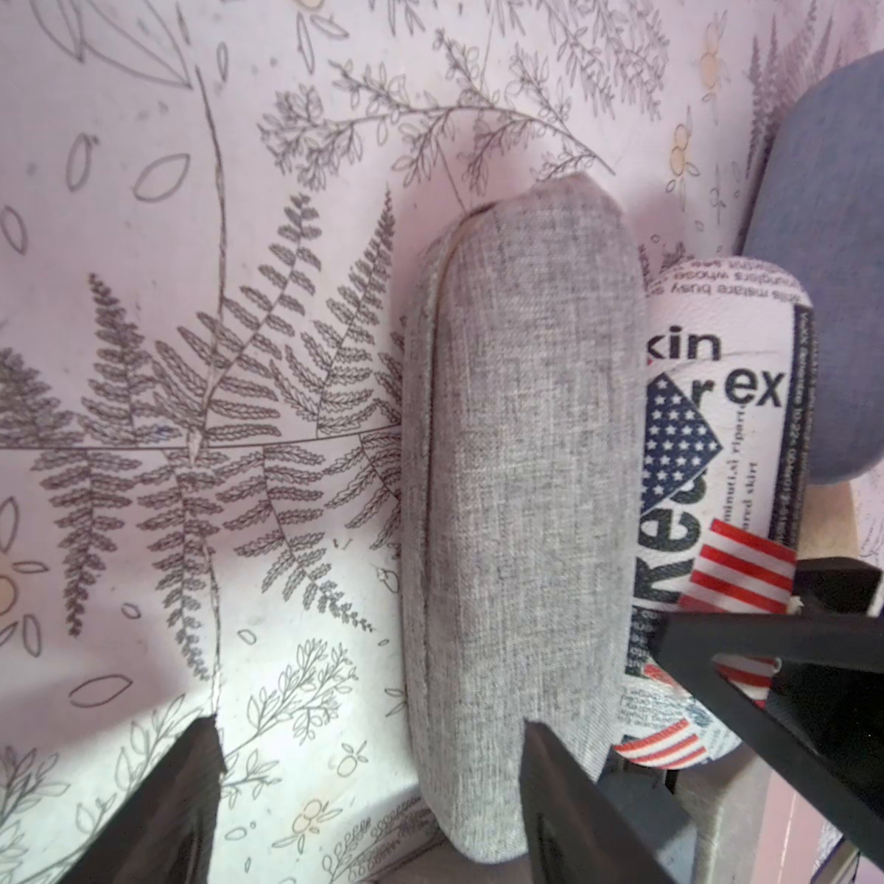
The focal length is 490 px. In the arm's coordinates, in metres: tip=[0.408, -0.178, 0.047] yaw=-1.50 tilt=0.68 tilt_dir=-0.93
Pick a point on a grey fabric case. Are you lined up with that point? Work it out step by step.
Grey fabric case: pixel (520, 474)
Spot straight below the gripper: (307, 660)
Error right in the picture ≈ 0.038 m
Error up in the picture ≈ 0.044 m
Picture right, in the arm's axes = (cos(yaw), sin(yaw)) = (cos(-1.50), sin(-1.50)) = (0.071, -0.997)
Picture up, in the arm's axes = (-sin(yaw), cos(yaw)) = (0.997, 0.071)
Move = error right * picture right + error up * picture up = 0.038 * (0.071, -0.997) + 0.044 * (0.997, 0.071) = (0.047, -0.035) m
Target = tip + move = (0.408, -0.178) + (0.047, -0.035) = (0.455, -0.213) m
Length of the move = sqrt(0.047^2 + (-0.035)^2) = 0.059 m
Lined up (within 0.02 m)? 0.059 >= 0.02, so no
